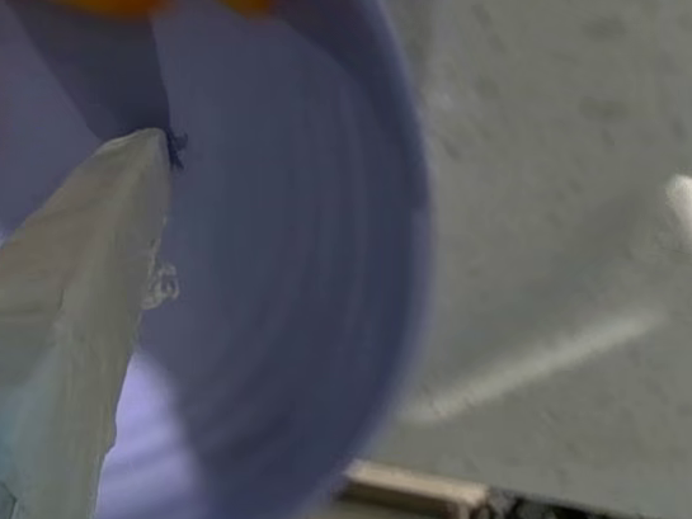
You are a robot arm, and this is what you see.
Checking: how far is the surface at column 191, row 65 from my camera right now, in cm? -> 12.6 centimetres
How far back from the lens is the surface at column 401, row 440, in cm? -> 18.4 centimetres
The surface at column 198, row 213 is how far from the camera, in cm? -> 14.2 centimetres
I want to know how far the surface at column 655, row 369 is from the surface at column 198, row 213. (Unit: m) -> 0.097 metres
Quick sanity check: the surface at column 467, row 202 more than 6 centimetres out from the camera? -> Yes
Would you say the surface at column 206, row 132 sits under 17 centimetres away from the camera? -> Yes
